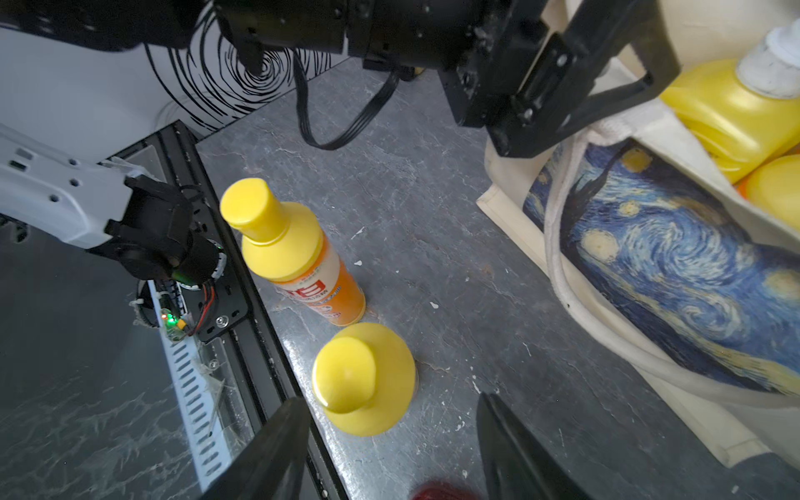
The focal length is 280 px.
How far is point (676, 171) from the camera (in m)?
0.187
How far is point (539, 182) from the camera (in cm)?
26.7
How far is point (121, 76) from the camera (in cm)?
45.1
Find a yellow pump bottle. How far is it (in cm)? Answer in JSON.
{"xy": [290, 254], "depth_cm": 17.8}
